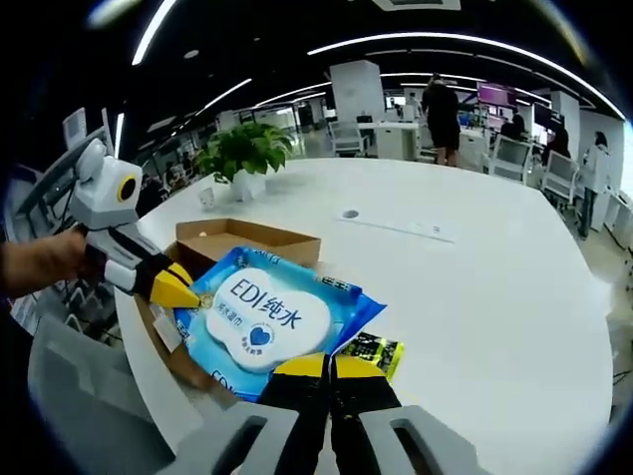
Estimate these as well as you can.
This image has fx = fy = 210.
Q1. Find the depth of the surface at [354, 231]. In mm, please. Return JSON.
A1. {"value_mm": 462}

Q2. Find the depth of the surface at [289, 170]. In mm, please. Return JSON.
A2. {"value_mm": 1070}

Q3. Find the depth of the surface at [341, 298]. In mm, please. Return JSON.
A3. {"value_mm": 138}

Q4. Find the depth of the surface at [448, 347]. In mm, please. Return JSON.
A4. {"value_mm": 199}

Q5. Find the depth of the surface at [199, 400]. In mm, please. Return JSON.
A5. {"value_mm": 189}

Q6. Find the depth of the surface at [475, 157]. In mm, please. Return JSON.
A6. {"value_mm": 2023}

